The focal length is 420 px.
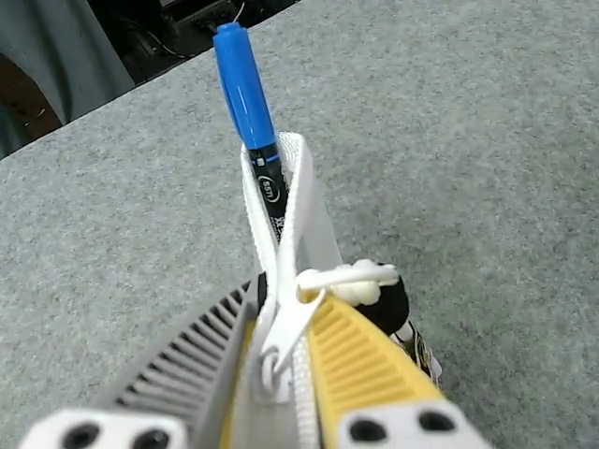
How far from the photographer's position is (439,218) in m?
0.355

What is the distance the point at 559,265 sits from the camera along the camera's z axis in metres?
0.323

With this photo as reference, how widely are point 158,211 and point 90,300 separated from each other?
0.095 metres

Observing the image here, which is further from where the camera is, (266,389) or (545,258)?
(545,258)

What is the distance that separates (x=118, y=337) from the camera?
338 millimetres

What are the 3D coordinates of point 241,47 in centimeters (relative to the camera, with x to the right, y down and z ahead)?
(-1.4, -5.1, 12.7)

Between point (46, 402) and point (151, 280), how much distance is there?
0.380 ft

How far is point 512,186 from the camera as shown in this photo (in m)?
0.361

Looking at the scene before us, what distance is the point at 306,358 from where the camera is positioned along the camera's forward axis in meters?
0.106

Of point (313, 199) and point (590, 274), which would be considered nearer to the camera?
point (313, 199)

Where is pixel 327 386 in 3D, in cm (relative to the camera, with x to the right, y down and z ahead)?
(0.8, 3.6, 9.2)

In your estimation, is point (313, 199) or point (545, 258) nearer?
point (313, 199)

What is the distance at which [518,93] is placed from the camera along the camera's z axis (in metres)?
0.409

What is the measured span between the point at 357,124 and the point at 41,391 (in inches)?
13.83

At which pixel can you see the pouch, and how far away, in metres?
(317, 220), 0.148 metres

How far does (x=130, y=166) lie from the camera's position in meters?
0.424

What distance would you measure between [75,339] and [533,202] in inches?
15.26

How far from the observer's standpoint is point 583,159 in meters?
0.365
